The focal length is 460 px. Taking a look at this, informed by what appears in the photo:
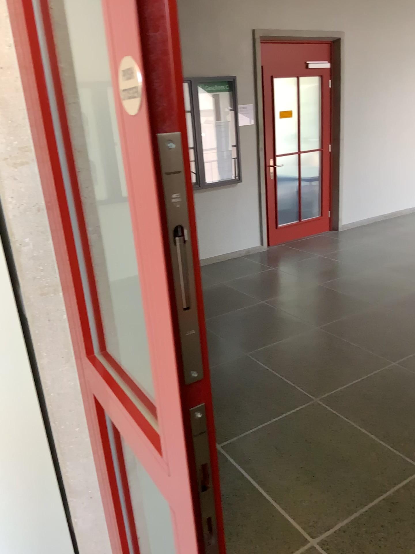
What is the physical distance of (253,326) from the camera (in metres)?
3.65

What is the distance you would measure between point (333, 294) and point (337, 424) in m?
1.89

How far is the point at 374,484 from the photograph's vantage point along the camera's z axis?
6.64ft

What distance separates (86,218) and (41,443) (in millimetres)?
709

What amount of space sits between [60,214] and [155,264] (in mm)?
482

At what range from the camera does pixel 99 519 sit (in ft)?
4.39

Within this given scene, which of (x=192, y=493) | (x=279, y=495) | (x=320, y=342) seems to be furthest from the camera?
(x=320, y=342)

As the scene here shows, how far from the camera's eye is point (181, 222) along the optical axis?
0.55 m

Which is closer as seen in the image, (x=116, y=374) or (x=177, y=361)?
(x=177, y=361)

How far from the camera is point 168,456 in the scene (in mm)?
656

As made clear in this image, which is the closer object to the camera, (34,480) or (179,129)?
(179,129)

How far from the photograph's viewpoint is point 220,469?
2.19 meters

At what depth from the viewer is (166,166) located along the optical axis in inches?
20.9

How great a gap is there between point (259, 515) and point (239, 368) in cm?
120

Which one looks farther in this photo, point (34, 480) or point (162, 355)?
point (34, 480)

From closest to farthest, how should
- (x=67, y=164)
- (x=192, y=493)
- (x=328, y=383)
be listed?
(x=192, y=493) < (x=67, y=164) < (x=328, y=383)

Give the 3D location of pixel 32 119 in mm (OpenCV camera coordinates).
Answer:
(-355, -309, 937)

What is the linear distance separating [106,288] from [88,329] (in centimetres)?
15

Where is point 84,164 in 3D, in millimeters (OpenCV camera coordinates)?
(-291, -253, 1097)

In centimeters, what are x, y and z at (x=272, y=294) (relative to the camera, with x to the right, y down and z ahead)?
(61, 22, 428)

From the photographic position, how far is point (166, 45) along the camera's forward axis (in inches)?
18.5

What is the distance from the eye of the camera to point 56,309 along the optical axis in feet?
3.66

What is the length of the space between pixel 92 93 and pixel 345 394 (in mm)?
2225
